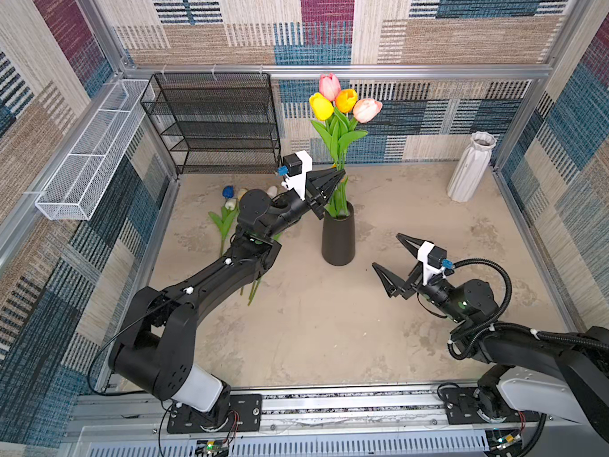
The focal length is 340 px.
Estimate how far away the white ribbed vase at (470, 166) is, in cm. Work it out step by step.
Physical size ≈ 23.6 cm
Opposite edges: (457, 201), (484, 132)
Size in pixels = √((484 − 457)² + (201 − 132)²) = 74 px
Distance = focal length × physical size ÷ size in pixels = 340 × 23.6 ÷ 74 = 108.4 cm
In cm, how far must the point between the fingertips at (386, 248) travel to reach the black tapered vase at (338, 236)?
18.8
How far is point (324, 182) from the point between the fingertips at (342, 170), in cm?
5.9
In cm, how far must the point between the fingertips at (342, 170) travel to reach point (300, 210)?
12.3
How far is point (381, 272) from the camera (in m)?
0.729
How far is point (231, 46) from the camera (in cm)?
92.3
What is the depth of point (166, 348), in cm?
43.9
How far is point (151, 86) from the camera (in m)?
0.929
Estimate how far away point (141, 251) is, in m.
1.049
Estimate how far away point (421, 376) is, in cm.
80.1
